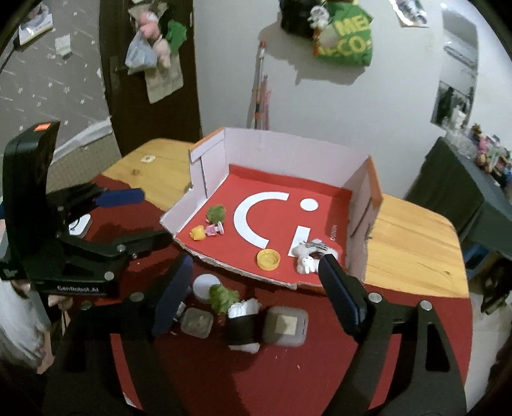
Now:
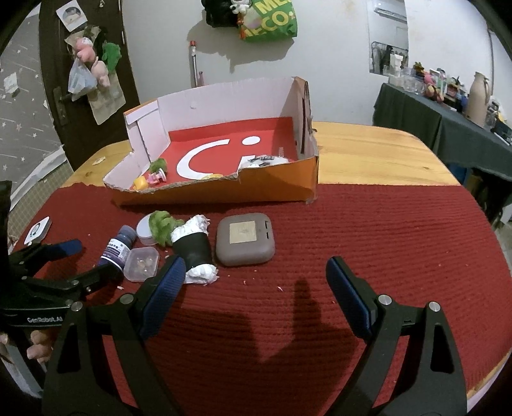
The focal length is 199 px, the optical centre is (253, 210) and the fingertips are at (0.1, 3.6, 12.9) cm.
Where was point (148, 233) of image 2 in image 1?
[205, 297]
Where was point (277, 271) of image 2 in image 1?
[301, 355]
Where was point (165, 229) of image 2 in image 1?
[224, 305]
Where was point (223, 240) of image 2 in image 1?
[269, 327]
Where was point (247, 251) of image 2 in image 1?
[285, 340]
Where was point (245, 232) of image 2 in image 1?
[288, 325]
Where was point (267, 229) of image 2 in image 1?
[304, 326]
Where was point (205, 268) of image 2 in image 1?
[252, 346]
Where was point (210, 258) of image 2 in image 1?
[256, 335]
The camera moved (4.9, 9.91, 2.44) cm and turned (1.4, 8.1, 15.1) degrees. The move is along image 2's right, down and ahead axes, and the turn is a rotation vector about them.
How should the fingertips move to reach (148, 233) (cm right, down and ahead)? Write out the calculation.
Same point in image 1: (205, 297)
Lens distortion: too large to triangulate
Estimated depth ~ 18.4 cm
Right of the camera ~ -10.9 cm
Down from the camera ~ 2.4 cm
From the fingertips = (right, down, depth) - fingertips = (-10.9, 2.4, 18.4) - (0.1, 3.6, 12.9) = (-11.0, -1.2, 5.5) cm
Would the fingertips close on that exact spot? no
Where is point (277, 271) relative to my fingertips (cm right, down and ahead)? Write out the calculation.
Same point in image 1: (301, 355)
Lens distortion: too large to triangulate
Estimated depth ~ 15.0 cm
Right of the camera ~ 1.9 cm
Down from the camera ~ 4.8 cm
From the fingertips = (right, down, depth) - fingertips = (1.9, 4.8, 15.0) - (0.1, 3.6, 12.9) = (1.8, 1.2, 2.1) cm
Would the fingertips close on that exact spot? no
